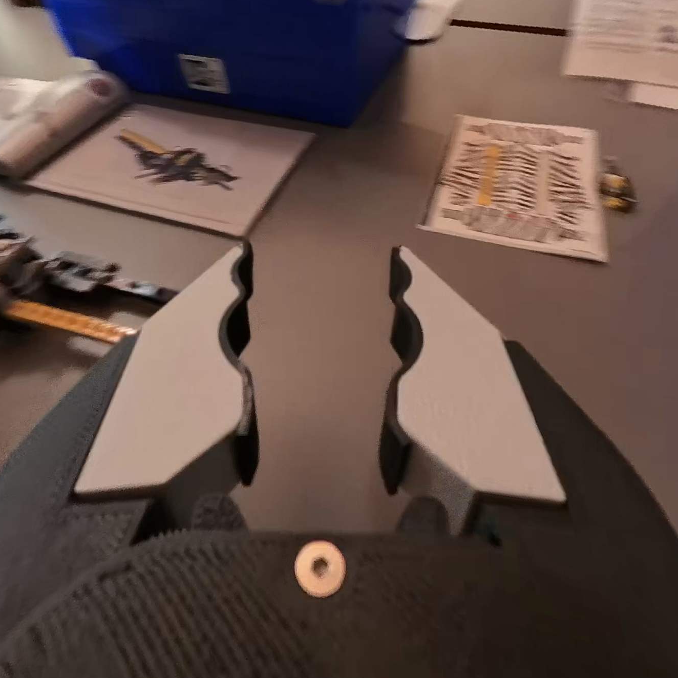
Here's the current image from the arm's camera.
Where along the depth axis is the sticker sheet at (517, 186), counting from the camera, in mm? Digits only.
=> 278
What's the depth to the booklet at (172, 164), in mm? Digits only.
=> 296
Estimate the distance that separates the booklet at (172, 164) and the spot at pixel (295, 136). Report lengths in mm. Digits only.
=> 99
distance camera the spot at pixel (91, 51)
Report lengths in mm. Digits only.
=> 342
